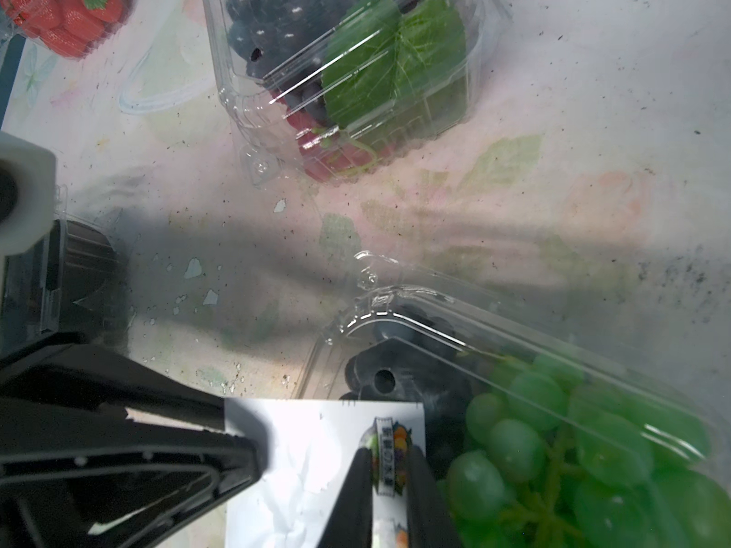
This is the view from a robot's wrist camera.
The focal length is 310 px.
Looking through the camera, the spot at <497, 494> is about 9.5 cm away.
Of the purple-grape box seen at <356, 71> and the white sticker sheet seen at <308, 450>, the camera is closer to the white sticker sheet.
From the lens, the spot at <680, 274> is about 14.6 cm away.
The spot at <324, 409> has a depth from the camera of 10.8 cm.
The spot at <285, 259> and the spot at <194, 479> differ in depth, and the closer of them is the spot at <194, 479>.
